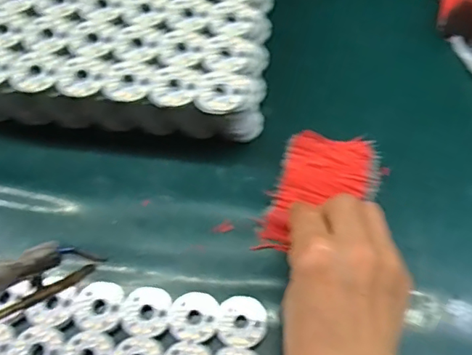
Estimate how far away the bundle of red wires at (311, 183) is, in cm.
39.6
